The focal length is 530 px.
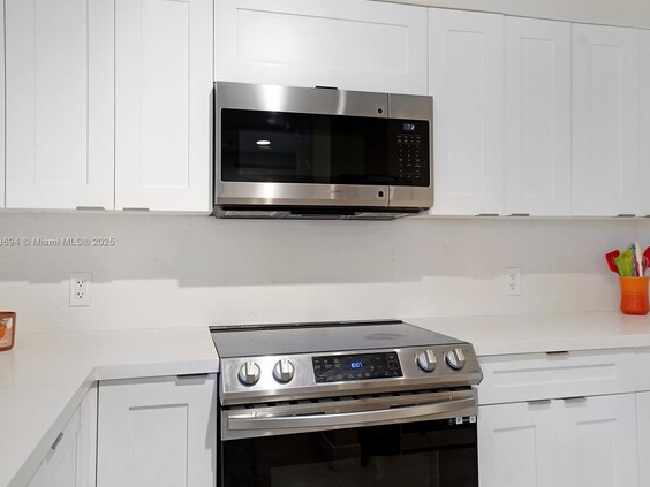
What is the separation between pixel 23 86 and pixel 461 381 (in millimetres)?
1646

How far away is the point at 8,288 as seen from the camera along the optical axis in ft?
6.38

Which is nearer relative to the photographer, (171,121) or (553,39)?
(171,121)

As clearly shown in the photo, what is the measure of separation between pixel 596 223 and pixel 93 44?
226 cm

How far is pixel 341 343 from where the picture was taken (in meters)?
1.71

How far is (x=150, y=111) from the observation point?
1.76m

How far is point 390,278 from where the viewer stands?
7.48 feet

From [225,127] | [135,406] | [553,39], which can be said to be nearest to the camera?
[135,406]

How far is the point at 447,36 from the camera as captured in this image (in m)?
2.00

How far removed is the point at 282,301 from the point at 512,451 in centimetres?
101

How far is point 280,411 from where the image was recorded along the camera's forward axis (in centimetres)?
148

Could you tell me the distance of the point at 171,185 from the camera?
1775 millimetres

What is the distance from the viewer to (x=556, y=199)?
211cm

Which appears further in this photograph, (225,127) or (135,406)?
(225,127)

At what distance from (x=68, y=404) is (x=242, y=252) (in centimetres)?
106

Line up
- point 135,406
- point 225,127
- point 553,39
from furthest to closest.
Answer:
point 553,39
point 225,127
point 135,406

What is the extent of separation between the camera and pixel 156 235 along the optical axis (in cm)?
206

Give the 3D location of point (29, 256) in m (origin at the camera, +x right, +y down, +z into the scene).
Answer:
(-1.09, 0.05, 1.96)

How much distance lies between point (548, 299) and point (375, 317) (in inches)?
33.6

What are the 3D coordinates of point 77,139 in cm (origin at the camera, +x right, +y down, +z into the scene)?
(-79, -33, 171)

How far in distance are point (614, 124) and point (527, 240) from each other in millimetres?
606

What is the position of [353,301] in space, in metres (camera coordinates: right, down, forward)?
(0.12, 0.24, 2.24)

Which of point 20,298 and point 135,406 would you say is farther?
point 20,298
